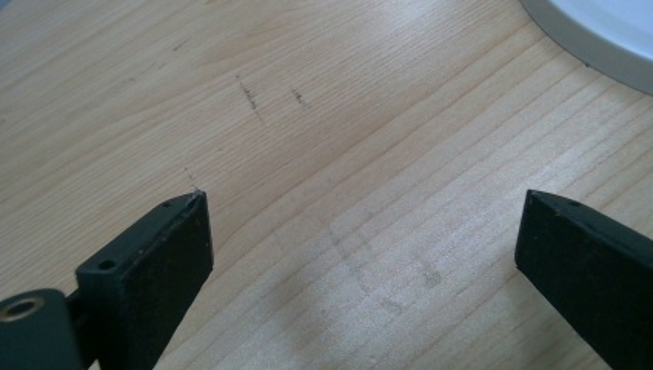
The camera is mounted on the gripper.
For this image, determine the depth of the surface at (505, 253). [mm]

110 millimeters

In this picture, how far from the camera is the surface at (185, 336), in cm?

12.5 centimeters

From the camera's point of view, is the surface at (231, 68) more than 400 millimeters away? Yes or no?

No

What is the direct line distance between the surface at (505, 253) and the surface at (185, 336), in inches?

4.7 inches

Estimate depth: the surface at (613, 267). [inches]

2.4 inches

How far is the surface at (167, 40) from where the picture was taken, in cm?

21.6 centimeters

